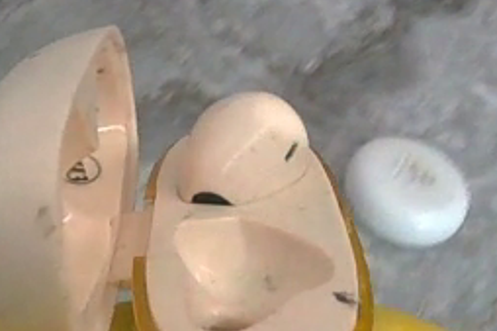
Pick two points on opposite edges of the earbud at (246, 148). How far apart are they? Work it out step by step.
True span ≈ 1.5 cm
Edges: (186, 148), (308, 148)
Span in pixels = 308 − 186 = 122 px
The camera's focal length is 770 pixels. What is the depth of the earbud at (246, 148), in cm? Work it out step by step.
Distance from the camera = focal length × true span / span in pixels = 770 × 1.5 / 122 = 9.5 cm
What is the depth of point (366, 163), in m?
0.307
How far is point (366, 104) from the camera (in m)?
0.363
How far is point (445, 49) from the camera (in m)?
0.411
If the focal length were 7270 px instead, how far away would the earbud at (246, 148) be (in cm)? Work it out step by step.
Distance from the camera = focal length × true span / span in pixels = 7270 × 1.5 / 122 = 89.4 cm
